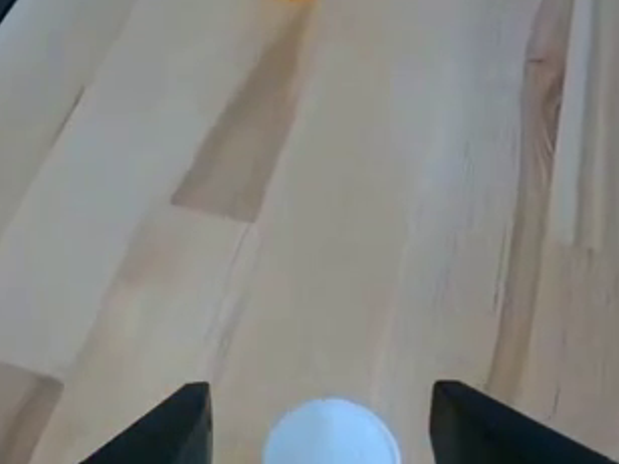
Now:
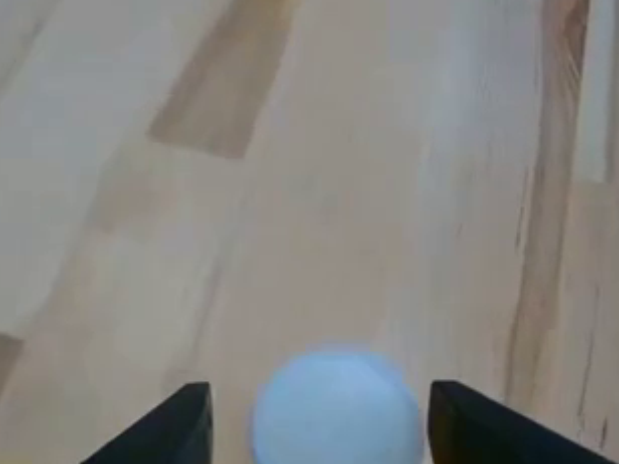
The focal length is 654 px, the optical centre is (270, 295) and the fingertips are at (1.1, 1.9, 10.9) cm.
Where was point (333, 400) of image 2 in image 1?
[331, 437]
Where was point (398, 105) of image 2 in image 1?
[392, 173]
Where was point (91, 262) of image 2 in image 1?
[121, 311]
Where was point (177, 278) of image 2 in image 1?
[197, 326]
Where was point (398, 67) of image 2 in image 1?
[393, 140]
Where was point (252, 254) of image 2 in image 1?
[263, 305]
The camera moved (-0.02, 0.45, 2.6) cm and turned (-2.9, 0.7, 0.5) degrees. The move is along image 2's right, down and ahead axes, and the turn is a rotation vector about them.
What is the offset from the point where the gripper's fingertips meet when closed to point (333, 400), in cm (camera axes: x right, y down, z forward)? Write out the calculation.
Match in image 1: (331, 437)
Lens distortion: small, but the point shifts too little to triangulate reliably
Depth by eye ≈ 11.6 cm
Right of the camera = (x - centre x) * depth / focal length = (333 - 270) * 11.6 / 654 = 1.1 cm
Down from the camera = (y - centre y) * depth / focal length = (400 - 295) * 11.6 / 654 = 1.9 cm
From the fingertips = (right, down, depth) - fingertips = (1.1, 1.9, 11.6) - (1.1, 1.9, 10.9) = (0.0, 0.0, 0.7) cm
Is that point where the fingertips would close? maybe
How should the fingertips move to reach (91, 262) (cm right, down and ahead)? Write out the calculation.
Match in image 1: (121, 311)
Lens distortion: small
Corrected for the turn = (121, 311) rotated by (2.9, -0.7, -0.5) degrees = (113, 279)
Parallax in x = 113 - 91 = 22 px
Pixels from centre = 113 - 270 = -157 px
Depth = (focal length * move right - pixels from centre * move ahead) / parallax = (654 * (-0.02) - (-157) * 2.6) / 22 = (-13.08 - (-408.2)) / 22 = 395.12 / 22 = 18.0 cm
Right of the camera = (x - centre x) * depth / focal length = (91 - 270) * 18.0 / 654 = -4.9 cm
Down from the camera = (y - centre y) * depth / focal length = (262 - 295) * 18.0 / 654 = -0.9 cm
From the fingertips = (right, down, depth) - fingertips = (-4.9, -0.9, 18.0) - (1.1, 1.9, 10.9) = (-6.0, -2.8, 7.1) cm
Is that point where the fingertips would close? no
